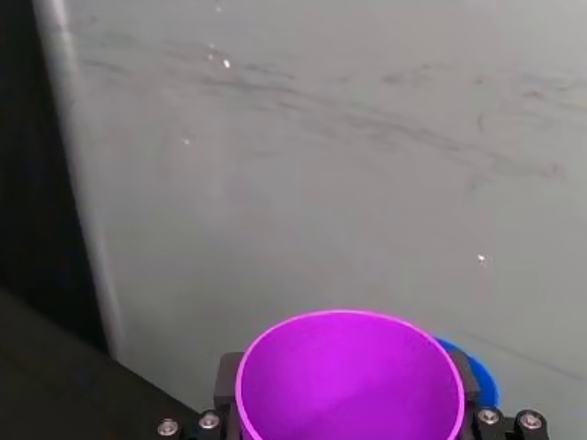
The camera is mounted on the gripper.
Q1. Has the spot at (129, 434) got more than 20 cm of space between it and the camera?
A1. yes

